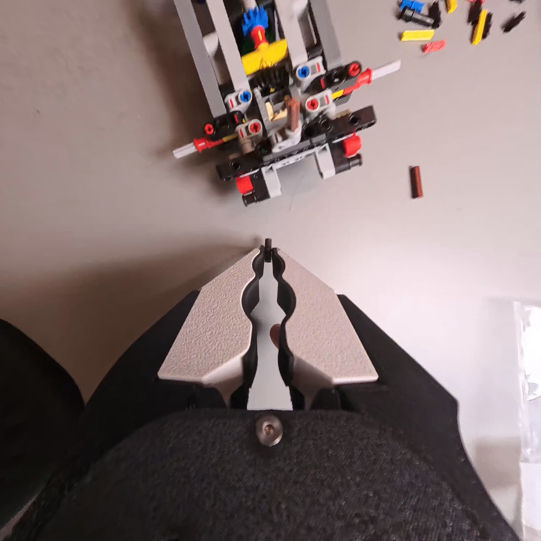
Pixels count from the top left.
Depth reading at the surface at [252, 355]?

0.073 metres.

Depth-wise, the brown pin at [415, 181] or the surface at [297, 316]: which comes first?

The surface at [297, 316].

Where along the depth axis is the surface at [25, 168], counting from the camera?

0.149 metres.

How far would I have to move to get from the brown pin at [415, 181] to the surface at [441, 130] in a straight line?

0.046 metres.

